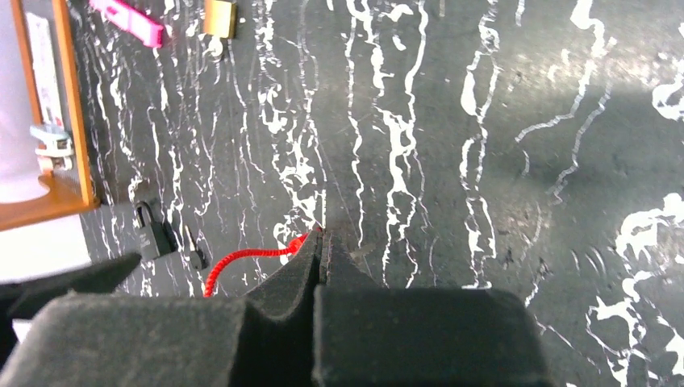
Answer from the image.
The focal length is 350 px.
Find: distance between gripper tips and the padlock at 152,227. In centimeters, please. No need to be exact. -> 43
